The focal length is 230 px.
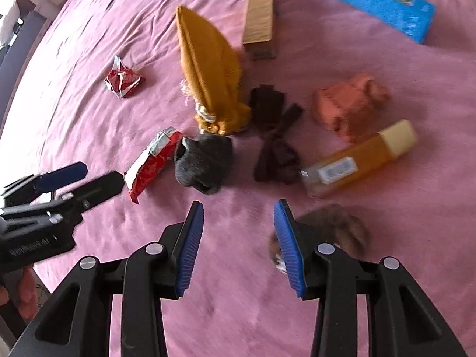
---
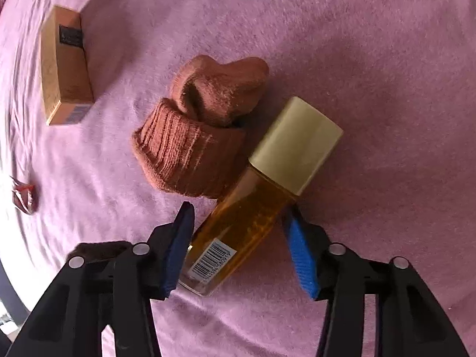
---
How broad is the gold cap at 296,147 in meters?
It measures about 0.028 m.
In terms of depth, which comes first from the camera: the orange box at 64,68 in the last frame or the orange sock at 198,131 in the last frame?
The orange sock is closer.
